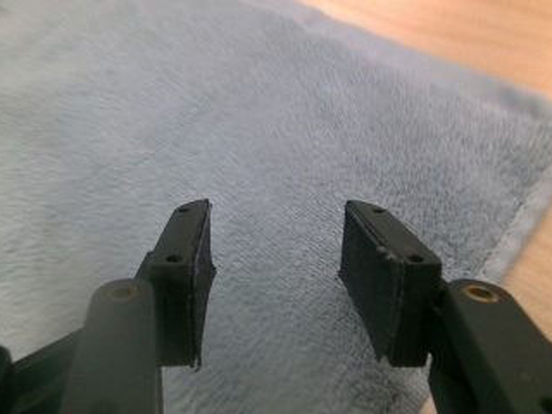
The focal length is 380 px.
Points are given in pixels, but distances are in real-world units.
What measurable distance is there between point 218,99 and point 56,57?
125 millimetres

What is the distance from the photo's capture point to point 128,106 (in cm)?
20.0

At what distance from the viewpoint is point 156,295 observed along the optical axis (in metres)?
0.07

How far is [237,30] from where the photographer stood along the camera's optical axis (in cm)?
22.6

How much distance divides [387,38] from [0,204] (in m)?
0.22

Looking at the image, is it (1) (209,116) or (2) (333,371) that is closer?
(2) (333,371)

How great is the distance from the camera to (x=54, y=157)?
18.6cm

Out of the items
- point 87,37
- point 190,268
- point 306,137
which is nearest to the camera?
point 190,268

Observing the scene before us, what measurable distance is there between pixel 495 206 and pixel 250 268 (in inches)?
3.84

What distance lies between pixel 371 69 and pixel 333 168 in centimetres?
6.6

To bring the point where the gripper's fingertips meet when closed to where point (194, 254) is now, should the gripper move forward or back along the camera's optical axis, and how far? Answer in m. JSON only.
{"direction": "back", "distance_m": 0.036}

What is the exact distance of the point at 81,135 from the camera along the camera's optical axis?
19.2 cm

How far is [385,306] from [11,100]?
0.24 metres

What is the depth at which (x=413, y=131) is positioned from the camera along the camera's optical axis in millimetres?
174

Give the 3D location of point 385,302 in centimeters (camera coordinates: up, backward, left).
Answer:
(-2.0, -8.0, -2.3)

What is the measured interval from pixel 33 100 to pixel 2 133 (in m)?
0.03

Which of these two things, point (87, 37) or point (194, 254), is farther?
point (87, 37)

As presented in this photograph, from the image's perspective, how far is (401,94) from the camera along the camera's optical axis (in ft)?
0.61

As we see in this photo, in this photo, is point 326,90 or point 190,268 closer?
point 190,268

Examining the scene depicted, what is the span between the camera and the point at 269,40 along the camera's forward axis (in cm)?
21.8

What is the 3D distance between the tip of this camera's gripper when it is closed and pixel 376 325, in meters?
0.04

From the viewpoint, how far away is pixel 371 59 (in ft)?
0.66

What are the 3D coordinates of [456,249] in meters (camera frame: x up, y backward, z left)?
(-0.016, -0.145, -0.067)

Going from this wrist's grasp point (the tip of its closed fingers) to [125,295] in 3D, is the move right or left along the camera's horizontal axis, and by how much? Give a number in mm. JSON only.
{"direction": "left", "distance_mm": 27}

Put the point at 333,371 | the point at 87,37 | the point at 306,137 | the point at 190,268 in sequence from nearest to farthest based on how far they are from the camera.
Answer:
1. the point at 190,268
2. the point at 333,371
3. the point at 306,137
4. the point at 87,37

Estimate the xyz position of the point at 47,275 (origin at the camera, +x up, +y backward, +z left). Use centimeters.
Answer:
(-2.9, -15.1, 9.7)

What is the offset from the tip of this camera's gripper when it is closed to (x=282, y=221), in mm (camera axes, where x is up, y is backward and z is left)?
(0, -43, -3)
